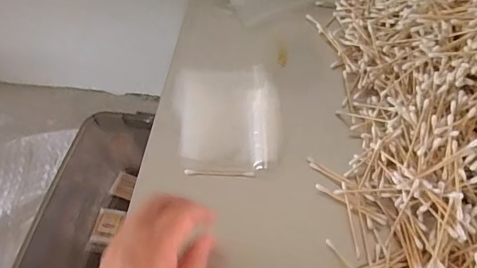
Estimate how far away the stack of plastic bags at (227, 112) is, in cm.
45.3
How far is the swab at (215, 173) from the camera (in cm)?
42.5
